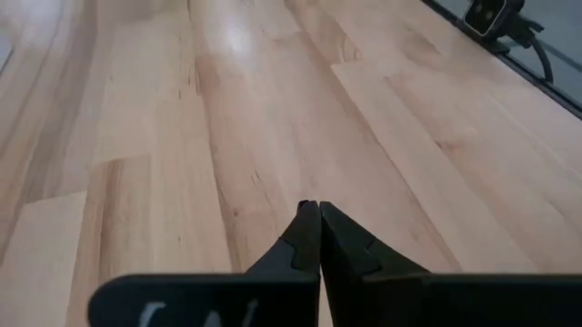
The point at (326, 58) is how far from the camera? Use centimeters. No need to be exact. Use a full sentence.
Seen from the camera, the point at (326, 58) lies at a depth of 33 centimeters.

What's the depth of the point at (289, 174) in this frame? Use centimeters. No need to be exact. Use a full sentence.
The z-distance from the camera to the point at (289, 174) is 23 centimeters.

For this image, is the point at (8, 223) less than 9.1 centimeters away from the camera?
no

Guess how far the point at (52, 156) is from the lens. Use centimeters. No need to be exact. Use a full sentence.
The point at (52, 156) appears at a camera distance of 23 centimeters.

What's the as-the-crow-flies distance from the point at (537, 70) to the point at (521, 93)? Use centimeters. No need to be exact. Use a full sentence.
A string stretched from the point at (537, 70) to the point at (521, 93) would measure 5 centimeters.

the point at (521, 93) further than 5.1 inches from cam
yes

